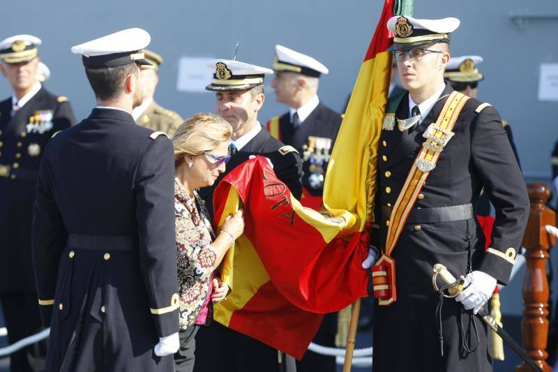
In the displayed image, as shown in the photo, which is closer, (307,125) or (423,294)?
(423,294)

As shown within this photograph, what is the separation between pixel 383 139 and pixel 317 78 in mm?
4570

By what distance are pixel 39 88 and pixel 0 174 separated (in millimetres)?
789

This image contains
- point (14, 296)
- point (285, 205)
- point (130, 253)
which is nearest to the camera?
point (130, 253)

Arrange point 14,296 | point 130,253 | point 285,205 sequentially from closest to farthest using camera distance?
point 130,253, point 285,205, point 14,296

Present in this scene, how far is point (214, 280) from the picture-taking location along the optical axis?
7.99 m

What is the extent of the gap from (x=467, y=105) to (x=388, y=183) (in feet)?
1.83

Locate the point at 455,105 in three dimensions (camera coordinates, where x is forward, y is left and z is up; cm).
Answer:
(754, -77, 35)

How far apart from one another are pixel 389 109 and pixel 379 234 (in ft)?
1.95

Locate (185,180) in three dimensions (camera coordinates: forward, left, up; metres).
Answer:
(7.45, 0.40, 0.02)

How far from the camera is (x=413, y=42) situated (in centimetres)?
758

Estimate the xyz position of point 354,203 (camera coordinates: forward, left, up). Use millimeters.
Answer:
(8180, -359, -83)

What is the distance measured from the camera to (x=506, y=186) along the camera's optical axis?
7352 millimetres

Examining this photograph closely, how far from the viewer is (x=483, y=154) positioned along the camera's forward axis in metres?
7.37

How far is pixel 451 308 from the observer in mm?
7457

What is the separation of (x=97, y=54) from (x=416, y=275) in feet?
6.08

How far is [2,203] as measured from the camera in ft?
39.6

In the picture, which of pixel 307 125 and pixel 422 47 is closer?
pixel 422 47

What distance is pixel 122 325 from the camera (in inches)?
257

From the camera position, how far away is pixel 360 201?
26.8 feet

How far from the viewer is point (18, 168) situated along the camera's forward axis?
12047mm

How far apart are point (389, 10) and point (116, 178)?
232 centimetres

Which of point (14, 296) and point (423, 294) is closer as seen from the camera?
point (423, 294)
